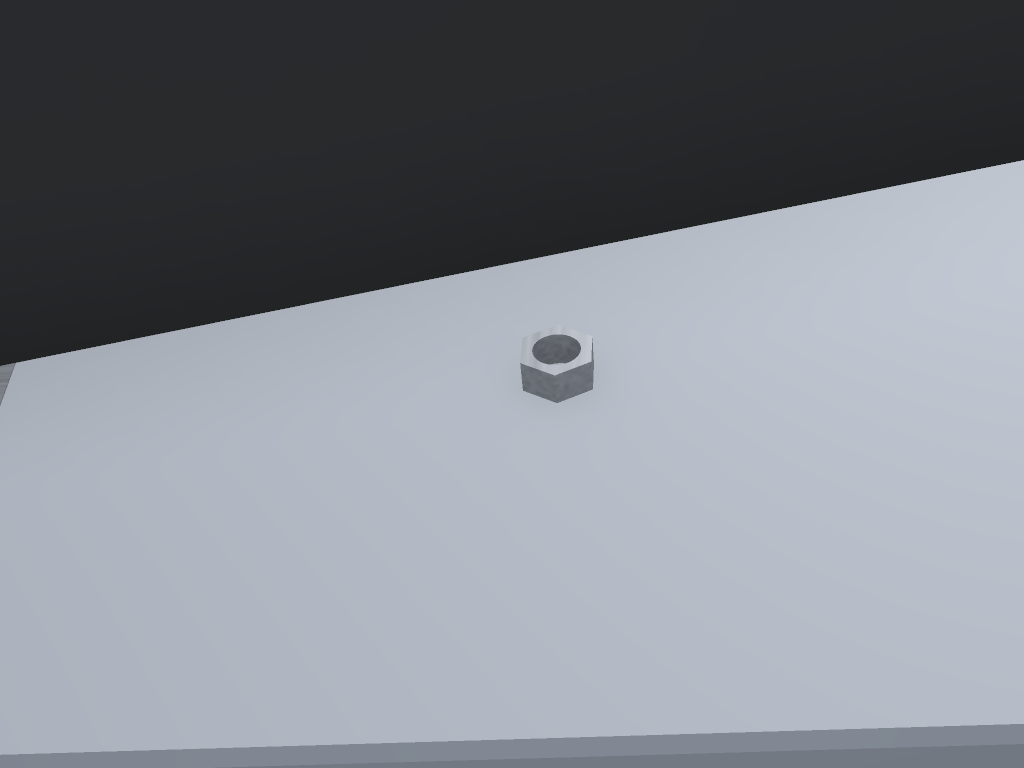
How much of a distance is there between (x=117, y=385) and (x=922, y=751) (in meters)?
0.162

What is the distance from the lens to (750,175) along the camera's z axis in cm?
32.5

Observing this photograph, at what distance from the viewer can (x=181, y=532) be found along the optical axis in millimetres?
272

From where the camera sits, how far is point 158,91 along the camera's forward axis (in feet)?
0.932

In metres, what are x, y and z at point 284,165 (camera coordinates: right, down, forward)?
(-0.042, -0.041, 0.299)

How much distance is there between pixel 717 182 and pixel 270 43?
0.313 feet

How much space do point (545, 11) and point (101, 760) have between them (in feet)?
0.494

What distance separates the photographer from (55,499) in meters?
0.281

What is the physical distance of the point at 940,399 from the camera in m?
0.283

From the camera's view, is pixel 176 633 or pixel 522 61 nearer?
pixel 176 633

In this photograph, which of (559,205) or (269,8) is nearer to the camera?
(269,8)

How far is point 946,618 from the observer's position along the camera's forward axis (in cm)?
24.4

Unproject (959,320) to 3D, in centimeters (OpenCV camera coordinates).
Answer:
(8.4, -1.2, 29.9)

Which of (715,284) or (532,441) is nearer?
(532,441)

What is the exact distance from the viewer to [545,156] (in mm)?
311

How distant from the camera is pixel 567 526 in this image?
26.6 cm

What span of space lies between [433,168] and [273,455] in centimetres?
6.4

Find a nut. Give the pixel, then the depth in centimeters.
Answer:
(554,352), 29.7 centimeters
